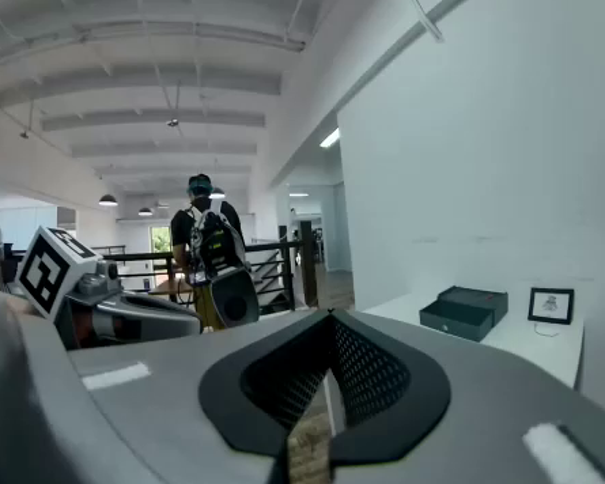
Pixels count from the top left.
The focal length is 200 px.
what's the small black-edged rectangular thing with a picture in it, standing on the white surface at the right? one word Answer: frame
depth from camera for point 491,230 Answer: 1.8 ft
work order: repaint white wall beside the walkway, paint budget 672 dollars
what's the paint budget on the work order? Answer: 672 dollars
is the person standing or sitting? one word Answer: standing
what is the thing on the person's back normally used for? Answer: it's used for carrying belongings hands-free.
